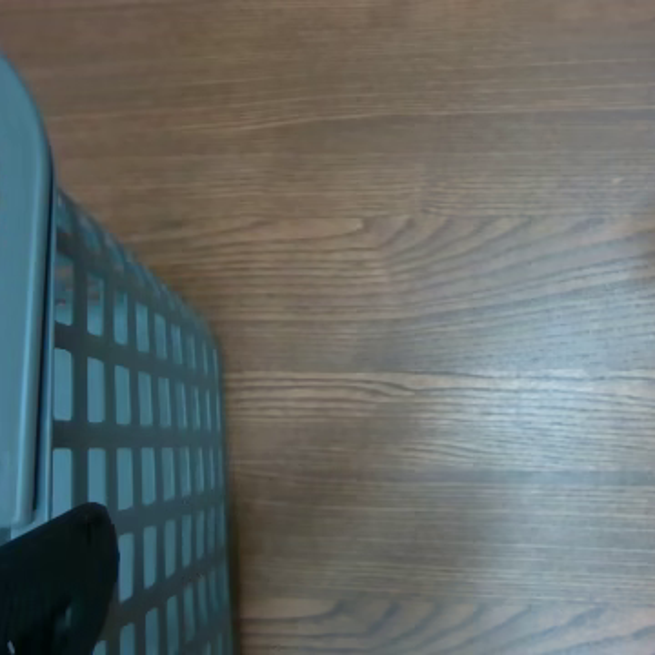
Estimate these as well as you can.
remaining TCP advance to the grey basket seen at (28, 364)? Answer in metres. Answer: 0.074 metres forward.
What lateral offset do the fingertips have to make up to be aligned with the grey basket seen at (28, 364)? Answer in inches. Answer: 4.3 inches to the left, more or less.
